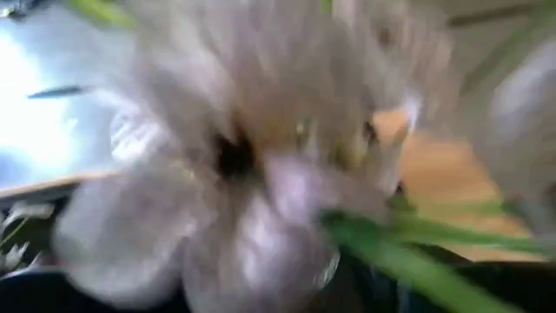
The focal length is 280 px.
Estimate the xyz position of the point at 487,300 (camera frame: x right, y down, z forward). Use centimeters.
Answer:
(2.9, 2.0, 3.9)

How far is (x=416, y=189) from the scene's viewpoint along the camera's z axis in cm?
32.5

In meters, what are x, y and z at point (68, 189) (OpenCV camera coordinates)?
(-0.259, 0.038, 0.336)

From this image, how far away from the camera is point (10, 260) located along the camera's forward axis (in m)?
0.30

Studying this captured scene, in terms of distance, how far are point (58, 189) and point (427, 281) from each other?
0.41m

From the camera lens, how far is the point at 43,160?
1.255 ft

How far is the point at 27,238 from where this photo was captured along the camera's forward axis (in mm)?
312

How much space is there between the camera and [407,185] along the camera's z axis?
328 mm

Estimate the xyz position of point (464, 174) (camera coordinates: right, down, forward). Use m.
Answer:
(0.217, 0.020, 0.336)

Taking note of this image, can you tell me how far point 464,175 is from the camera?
1.101 ft

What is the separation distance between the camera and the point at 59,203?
334mm

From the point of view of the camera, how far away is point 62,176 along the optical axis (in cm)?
35.5

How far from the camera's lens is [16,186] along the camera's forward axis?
347mm
